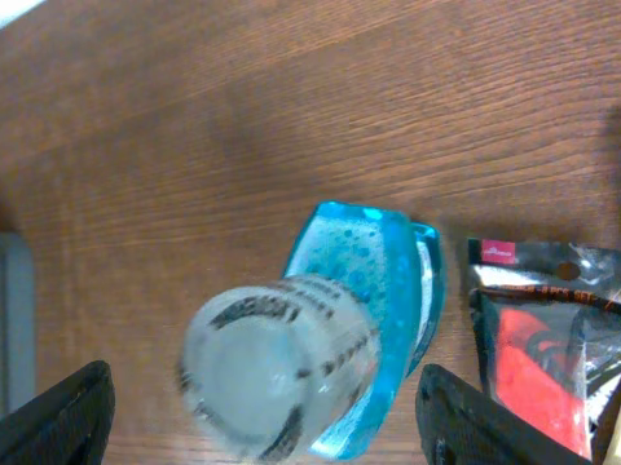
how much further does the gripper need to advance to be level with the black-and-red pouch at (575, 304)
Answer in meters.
Around 0.075 m forward.
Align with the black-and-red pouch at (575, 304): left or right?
Easy: right.
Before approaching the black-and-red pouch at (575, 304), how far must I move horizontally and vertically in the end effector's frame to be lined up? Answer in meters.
It's 0.131 m right and 0.029 m down in the gripper's frame.
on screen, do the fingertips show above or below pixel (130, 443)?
In the picture, the fingertips are above pixel (130, 443).
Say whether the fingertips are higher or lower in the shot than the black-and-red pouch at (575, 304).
The fingertips are lower in the shot.
